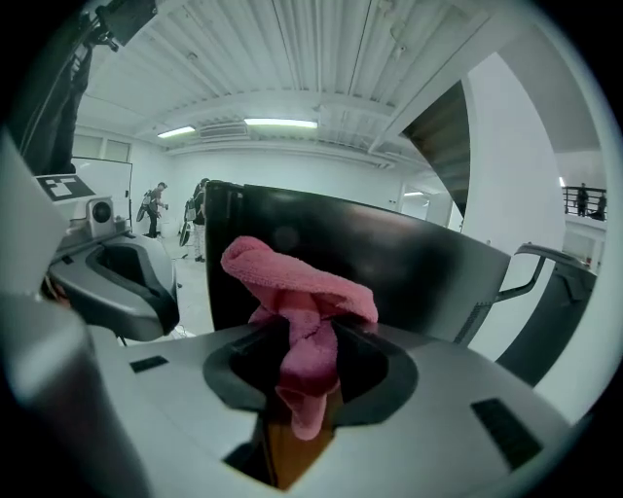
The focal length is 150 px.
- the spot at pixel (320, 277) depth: 3.6 inches
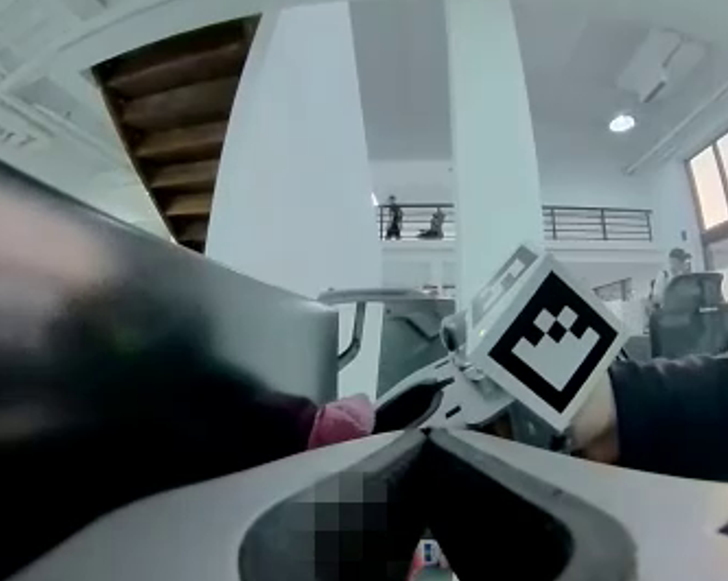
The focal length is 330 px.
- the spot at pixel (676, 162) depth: 174.8 inches
